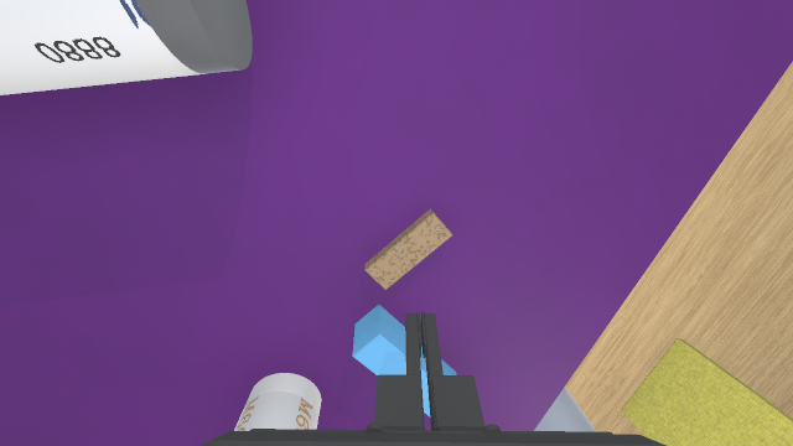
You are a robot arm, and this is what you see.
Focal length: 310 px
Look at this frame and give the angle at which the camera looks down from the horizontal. 71°
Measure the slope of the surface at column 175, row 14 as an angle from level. 33°
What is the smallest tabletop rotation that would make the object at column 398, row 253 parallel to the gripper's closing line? 41°
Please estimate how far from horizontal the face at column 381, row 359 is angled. 0°
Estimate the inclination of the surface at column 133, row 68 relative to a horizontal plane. 70°
